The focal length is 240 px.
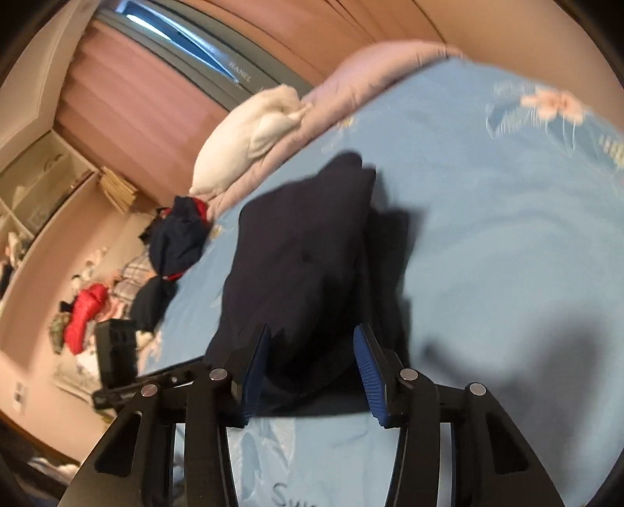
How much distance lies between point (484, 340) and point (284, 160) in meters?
0.660

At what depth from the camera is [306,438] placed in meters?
0.162

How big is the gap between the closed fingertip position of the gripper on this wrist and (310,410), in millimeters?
95

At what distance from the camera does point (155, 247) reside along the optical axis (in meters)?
0.770

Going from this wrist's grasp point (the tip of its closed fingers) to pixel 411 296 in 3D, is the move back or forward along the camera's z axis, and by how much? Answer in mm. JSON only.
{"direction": "forward", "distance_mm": 43}

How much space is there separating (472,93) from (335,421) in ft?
1.475

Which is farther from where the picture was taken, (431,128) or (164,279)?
(164,279)

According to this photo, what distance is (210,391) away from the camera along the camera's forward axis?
65 mm

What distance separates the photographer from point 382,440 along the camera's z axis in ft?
0.407

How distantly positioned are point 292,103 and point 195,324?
2.164 feet

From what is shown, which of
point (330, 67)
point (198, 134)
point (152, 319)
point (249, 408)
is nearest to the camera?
point (249, 408)

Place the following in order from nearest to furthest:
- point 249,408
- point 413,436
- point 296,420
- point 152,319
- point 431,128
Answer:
point 413,436, point 249,408, point 296,420, point 431,128, point 152,319

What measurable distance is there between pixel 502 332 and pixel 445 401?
0.084m

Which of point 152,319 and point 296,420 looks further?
point 152,319

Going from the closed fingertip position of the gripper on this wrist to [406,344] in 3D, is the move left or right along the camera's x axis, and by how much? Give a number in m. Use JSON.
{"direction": "right", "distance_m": 0.068}

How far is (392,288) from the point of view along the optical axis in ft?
0.610

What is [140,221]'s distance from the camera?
4.536ft

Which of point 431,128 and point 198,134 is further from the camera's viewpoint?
point 198,134

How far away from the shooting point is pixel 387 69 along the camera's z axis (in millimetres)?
421

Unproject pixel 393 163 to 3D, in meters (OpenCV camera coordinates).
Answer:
(0.109, -0.135, 0.281)

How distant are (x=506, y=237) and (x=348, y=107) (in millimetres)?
541

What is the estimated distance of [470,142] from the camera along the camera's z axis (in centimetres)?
19.7

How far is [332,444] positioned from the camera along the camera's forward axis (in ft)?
0.474

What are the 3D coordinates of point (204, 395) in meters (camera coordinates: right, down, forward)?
(-0.034, 0.041, 0.063)

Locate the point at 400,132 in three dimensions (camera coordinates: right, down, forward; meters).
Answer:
(0.141, -0.208, 0.311)

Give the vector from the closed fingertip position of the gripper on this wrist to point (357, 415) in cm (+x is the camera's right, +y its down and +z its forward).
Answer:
(3.3, 7.2, 1.8)

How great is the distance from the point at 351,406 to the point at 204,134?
1.469 metres
